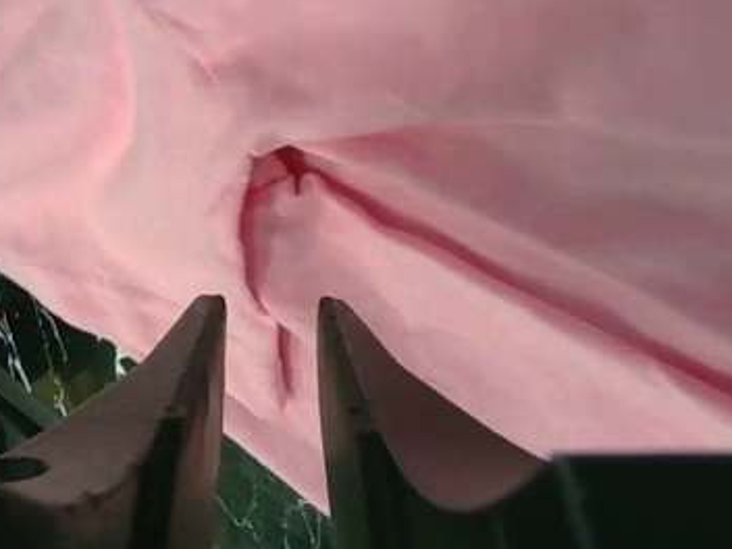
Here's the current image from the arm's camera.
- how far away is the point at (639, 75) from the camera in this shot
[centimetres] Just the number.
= 13.3
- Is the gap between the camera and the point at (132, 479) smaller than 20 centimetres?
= Yes.
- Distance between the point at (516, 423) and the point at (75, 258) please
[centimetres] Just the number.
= 16.6
